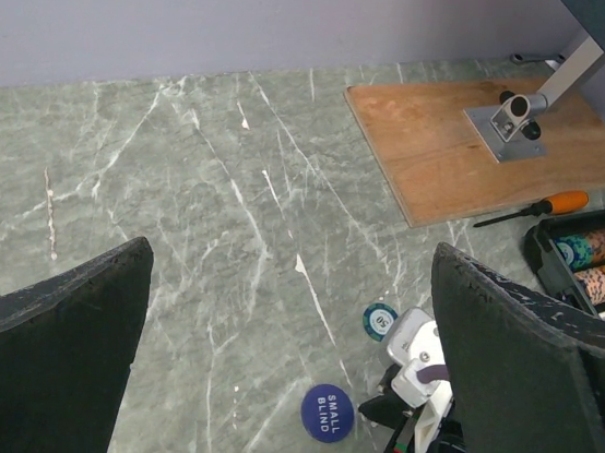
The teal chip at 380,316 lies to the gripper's right.
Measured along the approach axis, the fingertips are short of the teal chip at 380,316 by thirteen centimetres.
